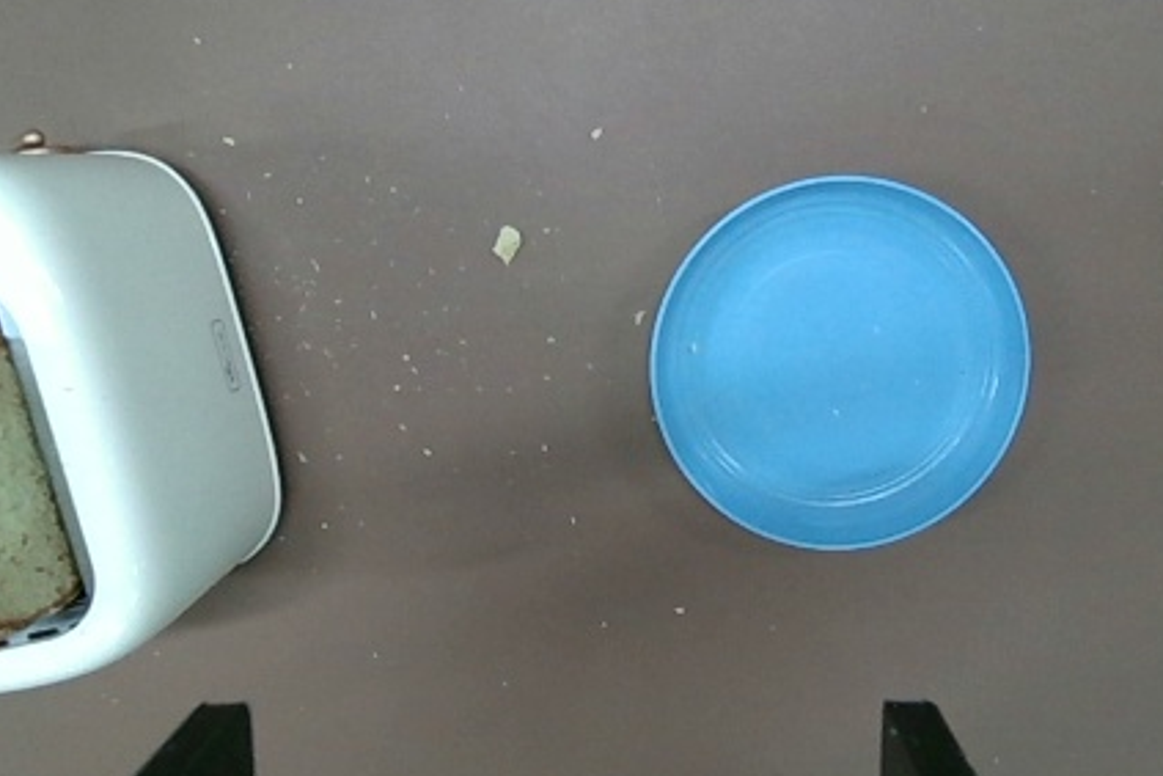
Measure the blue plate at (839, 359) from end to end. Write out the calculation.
Real size: about 19.8 cm
Edge pixels: (652, 363), (1029, 363)
Size in pixels = 1029 - 652 = 377 px
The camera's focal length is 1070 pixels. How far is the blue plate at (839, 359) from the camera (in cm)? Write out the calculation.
Distance = focal length * real size / size in pixels = 1070 * 19.8 / 377 = 56.2 cm
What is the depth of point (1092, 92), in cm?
55.5
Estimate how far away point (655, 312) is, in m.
0.58
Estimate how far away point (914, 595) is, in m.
0.60
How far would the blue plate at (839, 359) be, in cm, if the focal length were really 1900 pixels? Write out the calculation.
Distance = focal length * real size / size in pixels = 1900 * 19.8 / 377 = 99.8 cm
